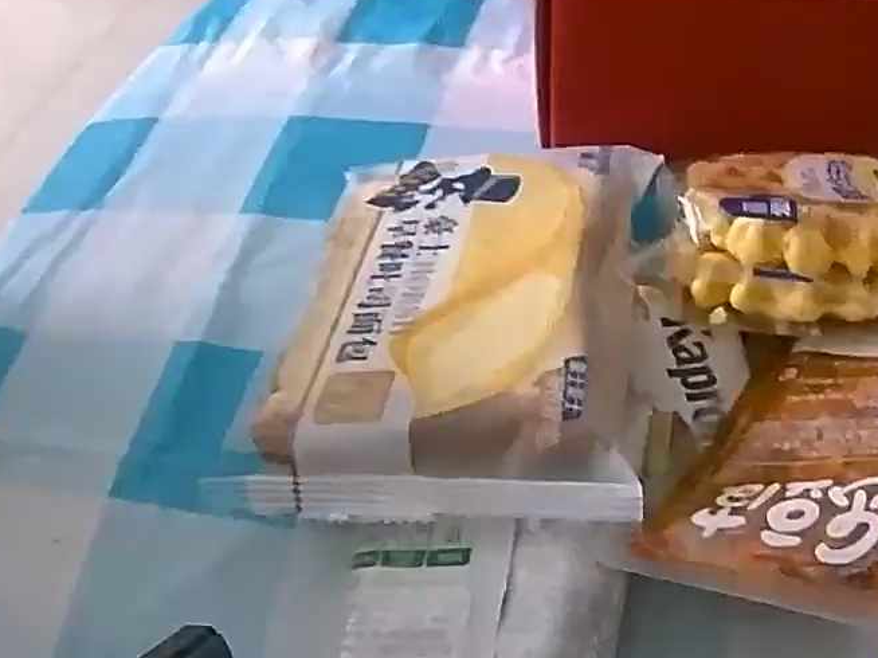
Which horizontal direction in the frame leads the toast bread packet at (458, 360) to the cloth at (18, 529)?
a) left
b) right
-> a) left
Given a maximum jaw aperture of 5 cm, is the toast bread packet narrow enough to be grasped between the jaws?
a) No
b) Yes
-> a) No
To be placed on the cloth at (18, 529), does the toast bread packet have to go down or up in the frame?
a) down
b) up
-> a) down
